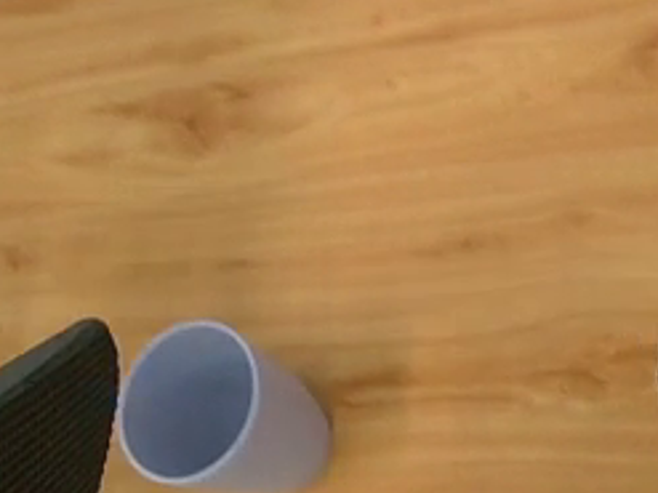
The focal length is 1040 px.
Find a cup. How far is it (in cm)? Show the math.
Location: (214, 417)
Edges: (220, 488), (230, 329)
Span in pixels = √((230 − 220)² + (488 − 329)²) = 159 px
Physical span ≈ 7.5 cm
Distance = focal length × physical span / span in pixels = 1040 × 7.5 / 159 = 49.1 cm
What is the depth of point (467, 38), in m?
0.640
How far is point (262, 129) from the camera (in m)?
0.674
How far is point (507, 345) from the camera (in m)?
0.549
